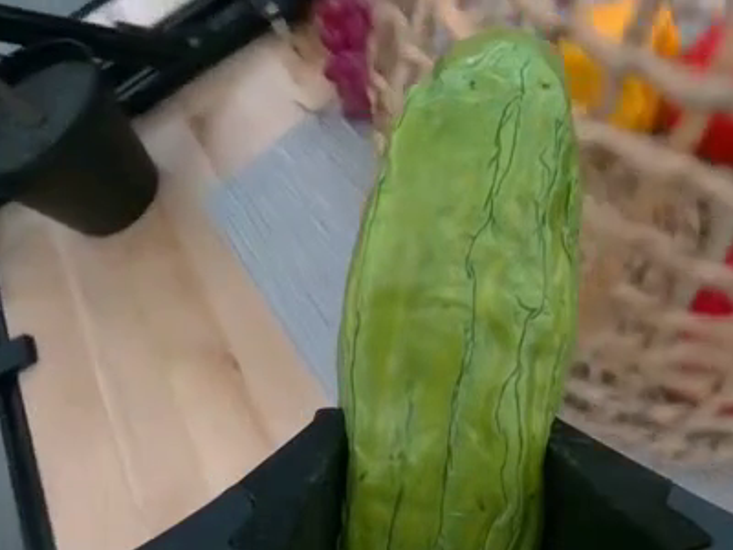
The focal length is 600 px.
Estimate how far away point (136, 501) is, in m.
0.35
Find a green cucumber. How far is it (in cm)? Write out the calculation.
Location: (457, 345)
Edges: (339, 338), (570, 350)
Span in pixels = sqrt((570 - 339)^2 + (350 - 338)^2) = 231 px
Actual span: about 3.6 cm
Distance from the camera = focal length * actual span / span in pixels = 600 * 3.6 / 231 = 9.4 cm
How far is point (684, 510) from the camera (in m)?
0.07
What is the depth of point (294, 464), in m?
0.08
